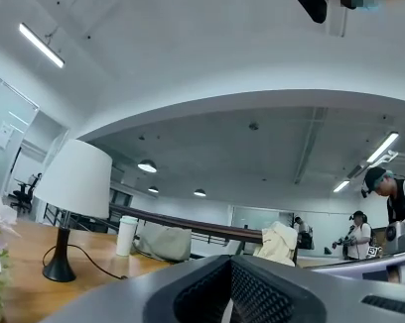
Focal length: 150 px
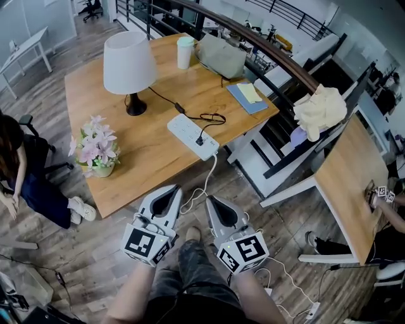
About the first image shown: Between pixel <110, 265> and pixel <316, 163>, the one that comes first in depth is pixel <110, 265>.
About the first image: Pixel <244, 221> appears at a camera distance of 530 cm.
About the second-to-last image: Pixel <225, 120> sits 347 cm from the camera.
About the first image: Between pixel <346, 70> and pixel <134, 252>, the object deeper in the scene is pixel <346, 70>.
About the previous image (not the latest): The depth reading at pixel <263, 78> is 131 cm.
